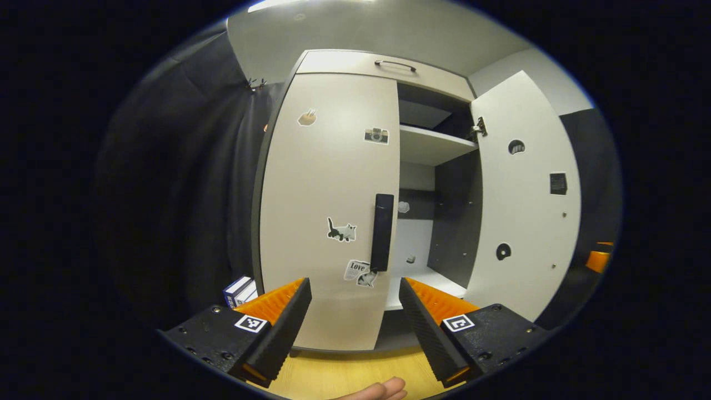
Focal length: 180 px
3D distance between pixel (371, 171) and the black handle at pixel (382, 233): 127 millimeters
the black handle at pixel (382, 233) observed depth: 282 millimeters
estimated depth of pixel (498, 209): 300 millimeters
